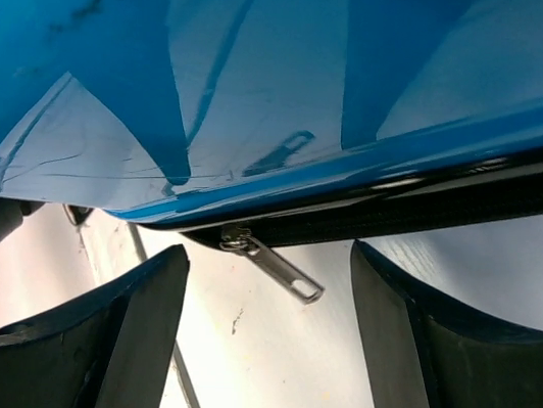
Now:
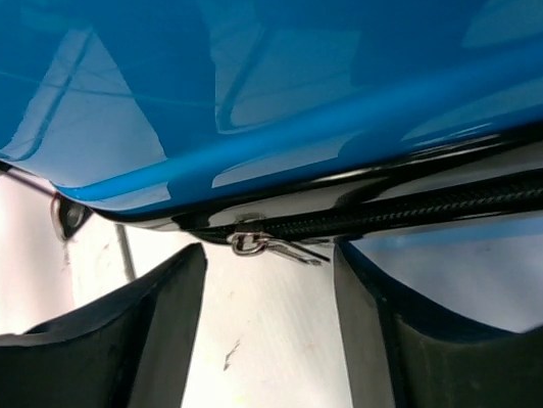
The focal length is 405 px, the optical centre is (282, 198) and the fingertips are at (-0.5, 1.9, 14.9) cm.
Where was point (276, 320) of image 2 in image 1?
[279, 290]
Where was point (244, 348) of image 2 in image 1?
[248, 315]
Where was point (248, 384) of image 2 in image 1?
[253, 346]
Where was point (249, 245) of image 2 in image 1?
[236, 242]
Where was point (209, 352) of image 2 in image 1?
[216, 318]
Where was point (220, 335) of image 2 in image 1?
[225, 303]
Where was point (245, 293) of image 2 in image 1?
[245, 267]
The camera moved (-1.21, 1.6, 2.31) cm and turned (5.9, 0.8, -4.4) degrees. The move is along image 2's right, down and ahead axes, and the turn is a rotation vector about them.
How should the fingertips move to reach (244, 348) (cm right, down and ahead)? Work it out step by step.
Same point in image 1: (248, 315)
Lens distortion: small
With the camera's turn undone = (248, 315) rotated by (-5.9, -0.8, 4.4) degrees = (230, 359)
Shift in x = 230 - 244 = -14 px
Pixels from centre = 230 - 282 = -52 px
Depth = (focal length × move right - pixels from centre × move ahead) / shift = (405 × (-1.21) - (-52) × 2.31) / (-14) = (-490.05 - (-120.12)) / (-14) = -369.93 / (-14) = 26.4 cm
Right of the camera = (x - centre x) × depth / focal length = (244 - 282) × 26.4 / 405 = -2.5 cm
Down from the camera = (y - centre y) × depth / focal length = (348 - 198) × 26.4 / 405 = 9.8 cm
From the fingertips = (right, down, depth) - fingertips = (-2.5, 9.8, 26.4) - (-0.5, 1.9, 14.9) = (-2.0, 7.9, 11.5) cm
Between the fingers? no
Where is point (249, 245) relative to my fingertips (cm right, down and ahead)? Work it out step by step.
Same point in image 1: (236, 242)
Lens distortion: small
With the camera's turn undone = (236, 242) rotated by (-5.9, -0.8, 4.4) degrees = (225, 281)
Shift in y = 281 - 245 = 36 px
Pixels from centre = 281 - 198 = 83 px
Depth = (focal length × move down - pixels from centre × move ahead) / shift = (405 × 1.6 - 83 × 2.31) / 36 = (648 - 191.73) / 36 = 456.27 / 36 = 12.7 cm
Right of the camera = (x - centre x) × depth / focal length = (249 - 282) × 12.7 / 405 = -1.0 cm
Down from the camera = (y - centre y) × depth / focal length = (245 - 198) × 12.7 / 405 = 1.5 cm
From the fingertips = (right, down, depth) - fingertips = (-1.0, 1.5, 12.7) - (-0.5, 1.9, 14.9) = (-0.5, -0.4, -2.2) cm
Between the fingers? no
